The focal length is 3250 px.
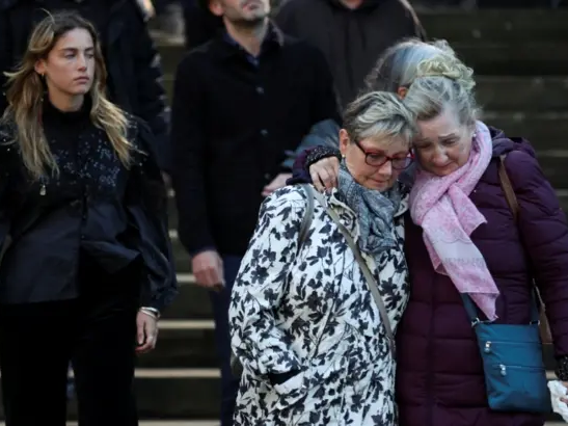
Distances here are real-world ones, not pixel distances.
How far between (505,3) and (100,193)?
534 inches

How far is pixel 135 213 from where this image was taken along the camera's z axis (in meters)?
10.8

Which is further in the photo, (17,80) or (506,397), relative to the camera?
(17,80)

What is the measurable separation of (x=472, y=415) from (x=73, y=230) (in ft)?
7.14

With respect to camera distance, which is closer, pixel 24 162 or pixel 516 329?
pixel 516 329

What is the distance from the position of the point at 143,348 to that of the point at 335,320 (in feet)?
7.29

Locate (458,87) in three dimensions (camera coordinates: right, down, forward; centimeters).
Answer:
(47, -34, 883)

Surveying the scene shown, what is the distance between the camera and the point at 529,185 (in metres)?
8.82

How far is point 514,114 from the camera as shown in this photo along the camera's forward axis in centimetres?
1780

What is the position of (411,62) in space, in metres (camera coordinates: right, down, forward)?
(0.35, -0.42, 9.04)

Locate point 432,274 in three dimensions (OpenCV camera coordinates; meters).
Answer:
(0.40, 0.17, 8.81)

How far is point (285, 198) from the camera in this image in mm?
8617

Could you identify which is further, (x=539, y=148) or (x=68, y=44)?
(x=539, y=148)

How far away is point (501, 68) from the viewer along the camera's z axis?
1903 cm

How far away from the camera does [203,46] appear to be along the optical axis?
11.9 meters

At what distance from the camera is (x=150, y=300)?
10.6m

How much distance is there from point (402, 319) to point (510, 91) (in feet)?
31.0

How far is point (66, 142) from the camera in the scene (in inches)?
419

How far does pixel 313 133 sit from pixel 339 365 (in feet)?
6.13

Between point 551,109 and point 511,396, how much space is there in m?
9.69

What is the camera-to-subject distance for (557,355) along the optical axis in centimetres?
884

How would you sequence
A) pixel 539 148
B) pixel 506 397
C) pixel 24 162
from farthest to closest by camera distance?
pixel 539 148, pixel 24 162, pixel 506 397

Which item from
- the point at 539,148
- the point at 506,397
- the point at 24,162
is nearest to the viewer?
the point at 506,397
